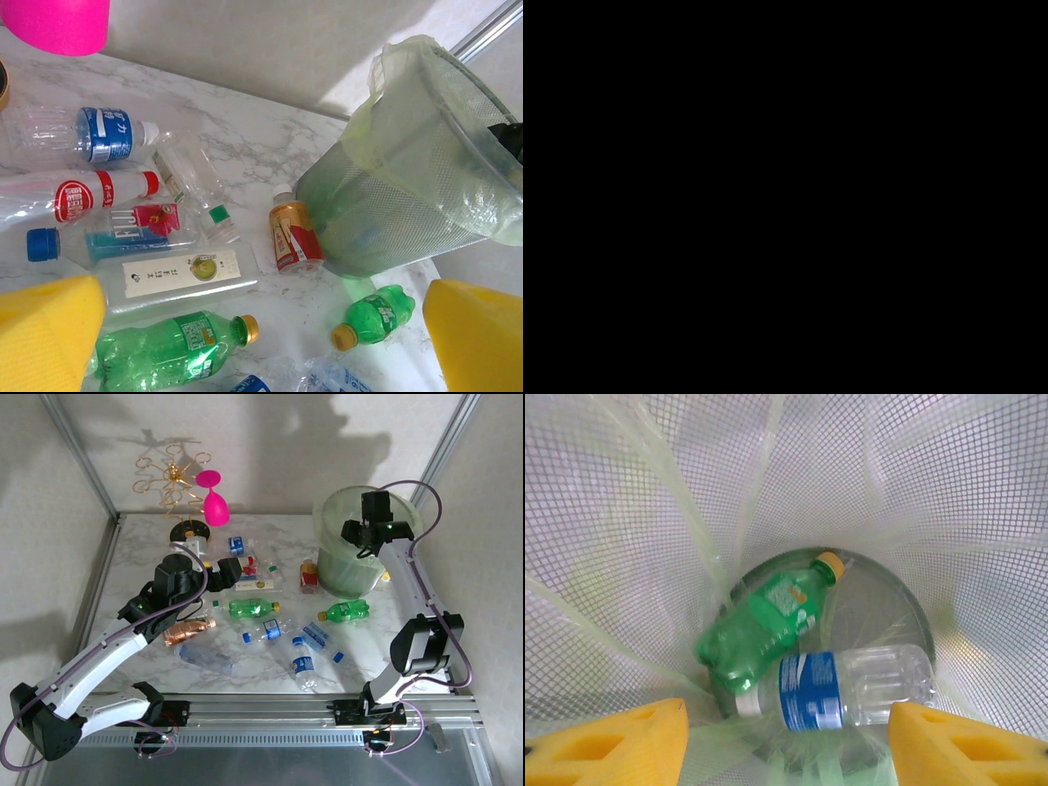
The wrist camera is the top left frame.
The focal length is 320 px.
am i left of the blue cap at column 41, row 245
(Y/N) N
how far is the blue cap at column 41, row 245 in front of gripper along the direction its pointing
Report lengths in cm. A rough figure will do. 16cm
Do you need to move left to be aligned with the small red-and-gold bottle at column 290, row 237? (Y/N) N
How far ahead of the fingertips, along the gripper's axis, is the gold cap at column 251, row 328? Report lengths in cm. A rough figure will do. 16cm
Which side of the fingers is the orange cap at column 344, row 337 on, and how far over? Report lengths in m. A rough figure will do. right: 0.11m
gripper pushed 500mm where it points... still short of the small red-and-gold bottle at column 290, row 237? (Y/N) N
